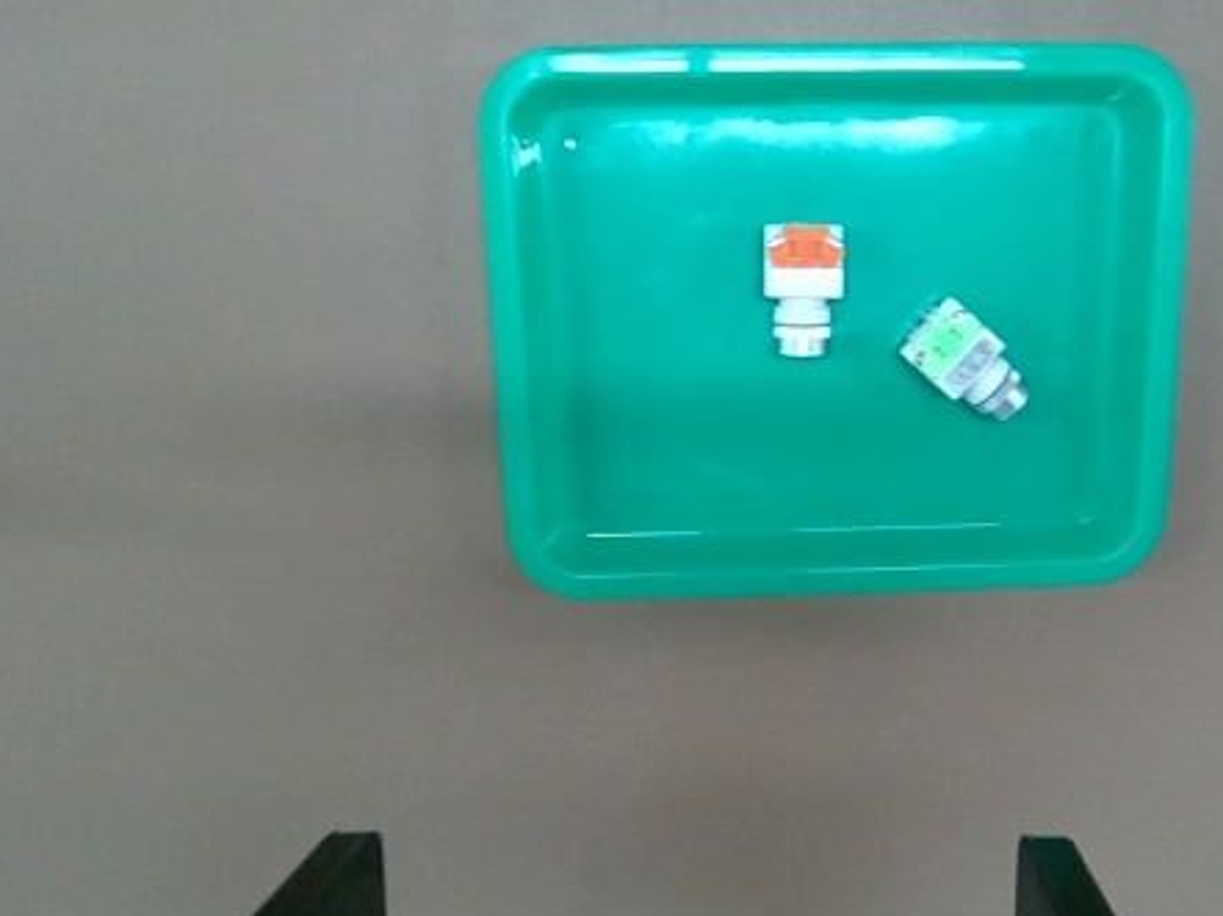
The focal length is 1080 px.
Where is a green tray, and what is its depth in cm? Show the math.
Pixel: (994, 178)
Endpoints: (495, 323), (1178, 317)
Span in pixels = √((1178 - 495)² + (323 - 317)²) = 683 px
True span ≈ 33.1 cm
Distance = focal length × true span / span in pixels = 1080 × 33.1 / 683 = 52.3 cm
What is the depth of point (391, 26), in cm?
50.1
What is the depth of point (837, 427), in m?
0.556
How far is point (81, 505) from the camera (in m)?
0.545
